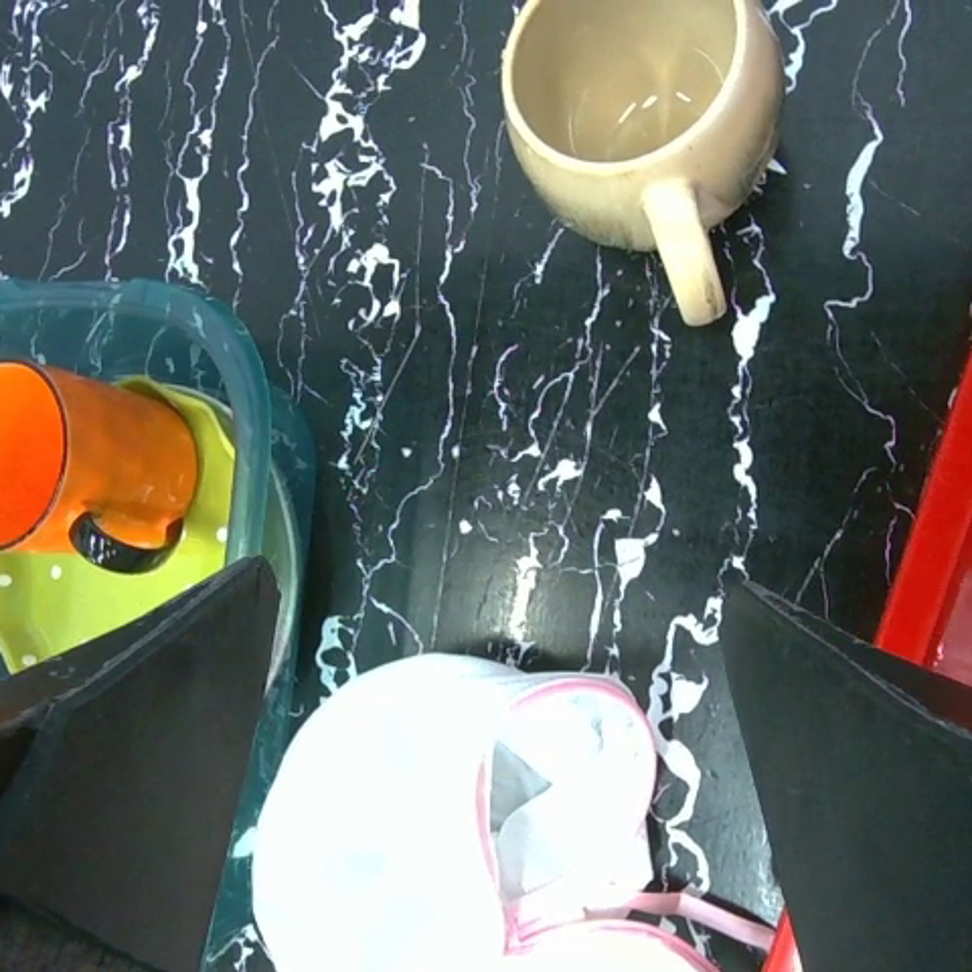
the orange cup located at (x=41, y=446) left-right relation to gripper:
left
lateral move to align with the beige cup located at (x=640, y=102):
right 6.4 centimetres
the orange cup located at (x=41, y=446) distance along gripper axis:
17.3 centimetres
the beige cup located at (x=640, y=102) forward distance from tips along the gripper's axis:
26.4 centimetres
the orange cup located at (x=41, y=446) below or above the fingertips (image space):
above
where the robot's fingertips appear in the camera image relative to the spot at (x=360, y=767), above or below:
above
